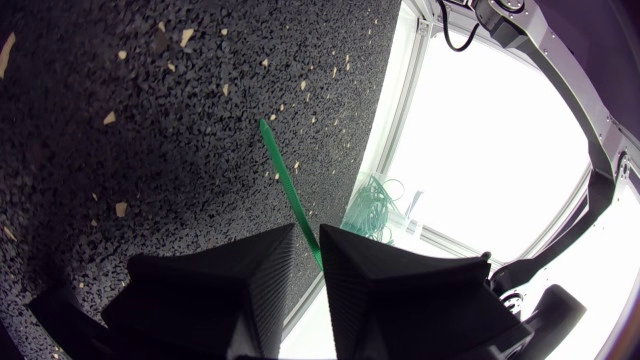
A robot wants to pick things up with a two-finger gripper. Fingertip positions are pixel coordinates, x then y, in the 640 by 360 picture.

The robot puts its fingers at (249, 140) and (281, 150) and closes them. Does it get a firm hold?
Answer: No

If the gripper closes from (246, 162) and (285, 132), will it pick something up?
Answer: Yes

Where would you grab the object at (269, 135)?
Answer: [[247, 156], [283, 132]]

